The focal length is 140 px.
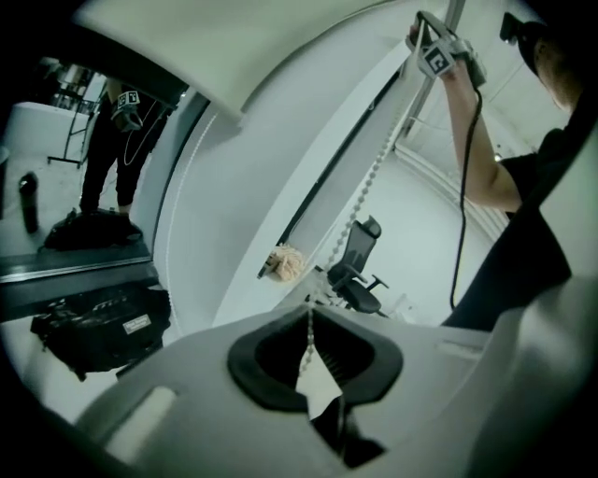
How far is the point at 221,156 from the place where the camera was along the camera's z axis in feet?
0.69

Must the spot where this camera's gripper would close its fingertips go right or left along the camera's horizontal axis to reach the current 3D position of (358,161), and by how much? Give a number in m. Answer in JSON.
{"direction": "right", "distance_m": 0.374}

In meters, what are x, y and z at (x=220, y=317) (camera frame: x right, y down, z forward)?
(-0.179, 0.177, 0.255)

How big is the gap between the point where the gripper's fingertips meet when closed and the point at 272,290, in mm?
652

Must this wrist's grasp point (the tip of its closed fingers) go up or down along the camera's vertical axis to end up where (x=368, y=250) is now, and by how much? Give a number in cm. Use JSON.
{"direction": "down", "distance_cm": 9.8}

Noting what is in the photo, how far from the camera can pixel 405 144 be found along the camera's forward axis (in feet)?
5.17

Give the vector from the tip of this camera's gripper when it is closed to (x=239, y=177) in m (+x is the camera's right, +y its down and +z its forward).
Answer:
(-0.106, -0.146, 0.090)

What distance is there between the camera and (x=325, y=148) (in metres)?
0.20

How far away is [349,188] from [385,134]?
0.50m

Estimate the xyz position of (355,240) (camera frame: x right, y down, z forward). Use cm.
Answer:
(49.6, 3.5, 126.8)

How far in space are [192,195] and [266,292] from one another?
21.82 inches

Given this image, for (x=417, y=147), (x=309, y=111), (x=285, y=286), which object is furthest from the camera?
(x=417, y=147)

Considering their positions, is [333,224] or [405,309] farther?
[405,309]

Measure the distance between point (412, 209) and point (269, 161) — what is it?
2506 millimetres

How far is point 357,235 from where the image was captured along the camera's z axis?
126.8 cm

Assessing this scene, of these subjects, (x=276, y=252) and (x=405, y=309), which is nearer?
(x=276, y=252)

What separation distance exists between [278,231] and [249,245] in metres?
0.07

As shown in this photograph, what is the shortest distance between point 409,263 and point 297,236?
2.02 m

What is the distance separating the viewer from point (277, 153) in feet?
0.59

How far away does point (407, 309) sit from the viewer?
1919 millimetres

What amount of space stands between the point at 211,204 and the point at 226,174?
6.0cm

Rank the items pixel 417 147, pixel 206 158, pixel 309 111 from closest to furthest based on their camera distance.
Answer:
pixel 309 111, pixel 206 158, pixel 417 147

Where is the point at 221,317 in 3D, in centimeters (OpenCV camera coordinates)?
(-17.8, 18.0, 26.1)

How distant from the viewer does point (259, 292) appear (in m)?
0.62

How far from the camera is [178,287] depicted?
0.27m

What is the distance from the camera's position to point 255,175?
0.19 m

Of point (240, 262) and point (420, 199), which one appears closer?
point (240, 262)
